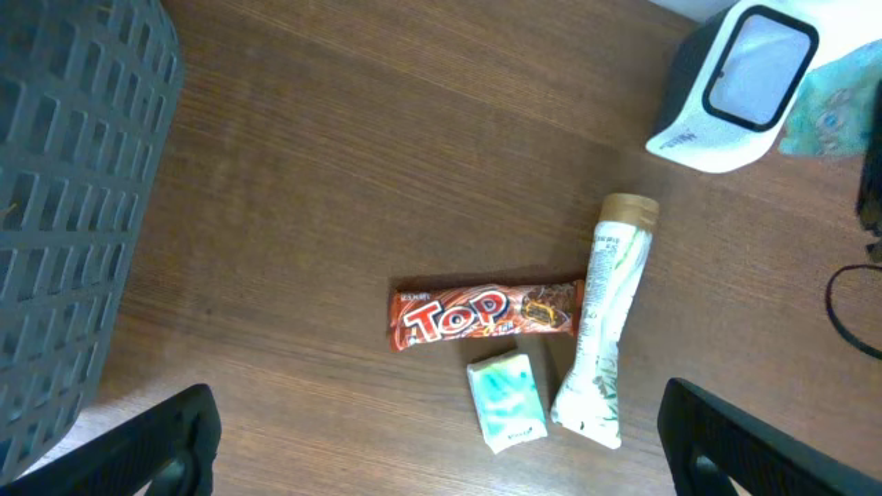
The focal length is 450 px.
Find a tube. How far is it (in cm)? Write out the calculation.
Pixel: (586, 401)
Opposite edges: (585, 434), (623, 195)
Apparent span = sqrt((623 - 585)^2 + (434 - 195)^2) = 242 px
Real span ≈ 21.0 cm
Depth = focal length * real span / apparent span = 450 * 21.0 / 242 = 39.0 cm
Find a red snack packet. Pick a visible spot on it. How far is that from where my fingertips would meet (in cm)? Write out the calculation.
Where the fingertips would meet: pixel (438, 408), depth ≈ 9.5 cm
Red snack packet: pixel (488, 310), depth ≈ 39.1 cm
Forward = object depth - fingertip depth = 39.1 - 9.5 = 29.6 cm
Right of the fingertips ≈ 4.1 cm
Down from the fingertips ≈ 1.9 cm
Distance = sqrt(forward^2 + right^2 + down^2) = sqrt(29.6^2 + 4.1^2 + 1.9^2) = 29.9 cm
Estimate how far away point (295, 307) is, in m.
0.383
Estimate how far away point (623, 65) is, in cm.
43.0
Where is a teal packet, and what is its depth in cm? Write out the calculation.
Pixel: (500, 376)
Opposite edges: (495, 359), (518, 442)
Apparent span = sqrt((518 - 495)^2 + (442 - 359)^2) = 86 px
Real span ≈ 7.7 cm
Depth = focal length * real span / apparent span = 450 * 7.7 / 86 = 40.3 cm
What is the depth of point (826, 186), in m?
0.466
